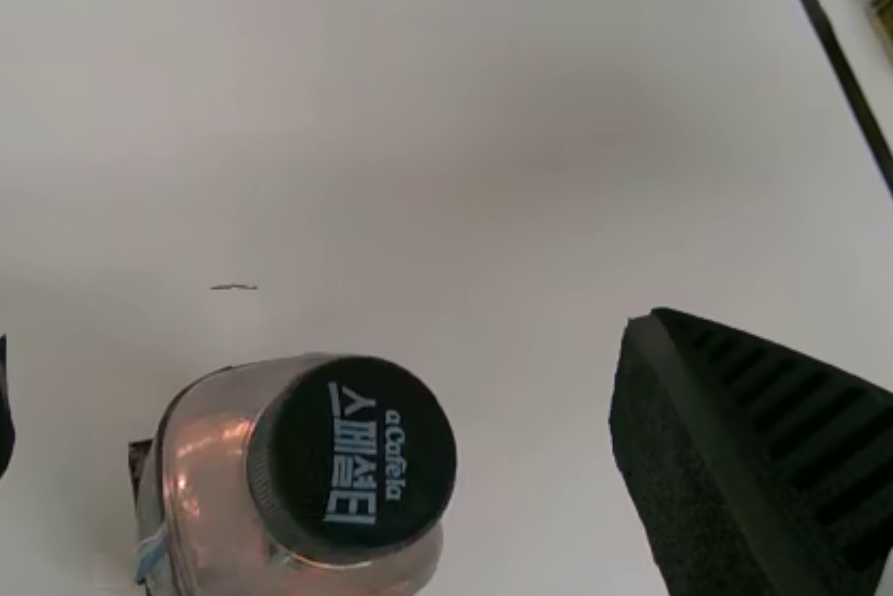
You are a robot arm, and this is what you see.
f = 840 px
The true width of the cap located at [352, 466] is 4 cm.
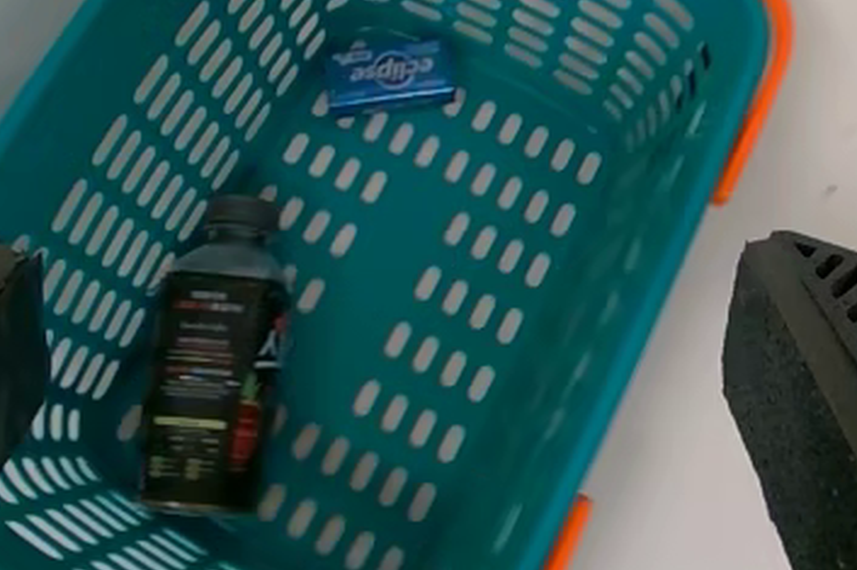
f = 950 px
The true width of the bottle located at [222, 294] is 6 cm.
